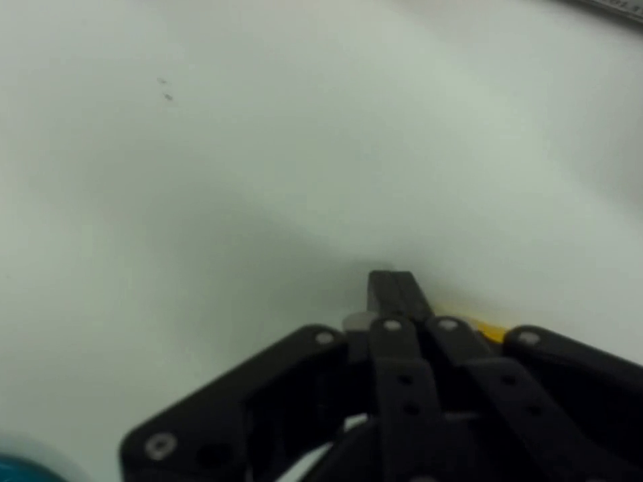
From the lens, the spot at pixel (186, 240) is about 18 centimeters away.
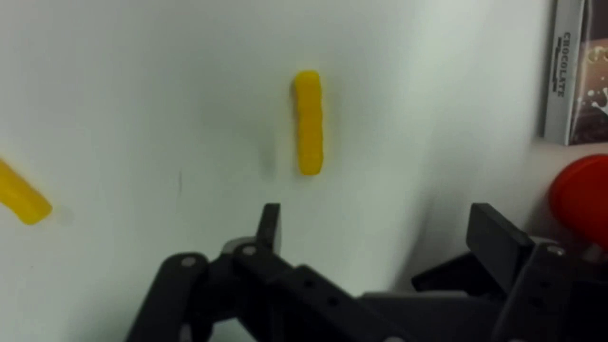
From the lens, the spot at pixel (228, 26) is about 17 centimeters away.
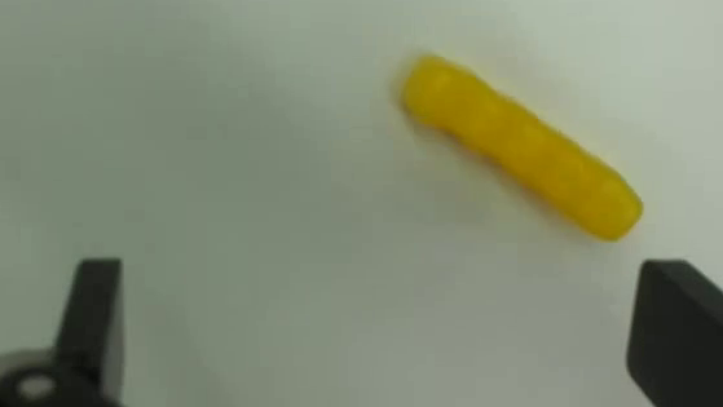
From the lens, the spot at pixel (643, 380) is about 17 centimeters away.
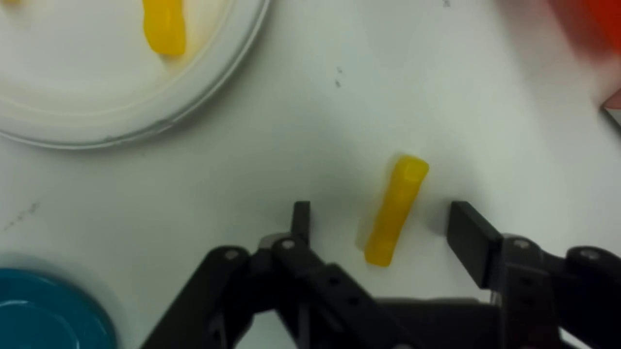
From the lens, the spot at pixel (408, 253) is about 17 centimeters away.
